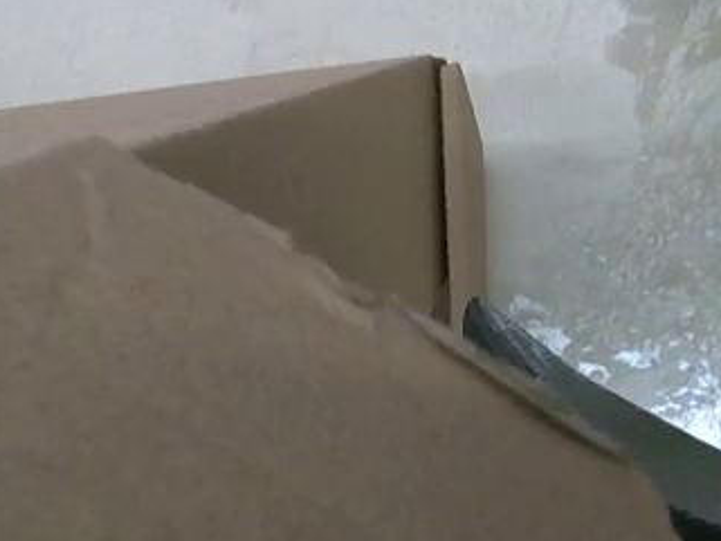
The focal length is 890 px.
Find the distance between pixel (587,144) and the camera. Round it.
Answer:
Approximately 12 in.
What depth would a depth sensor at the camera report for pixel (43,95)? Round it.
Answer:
Approximately 14 in.
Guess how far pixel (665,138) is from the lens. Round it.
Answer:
Close to 11 in.
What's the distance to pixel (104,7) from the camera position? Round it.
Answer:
14 in.
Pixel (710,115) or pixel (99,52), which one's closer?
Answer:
It's pixel (710,115).
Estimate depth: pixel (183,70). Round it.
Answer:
It's roughly 14 in from the lens.
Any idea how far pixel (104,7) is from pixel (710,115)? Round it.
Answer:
It's about 10 in.
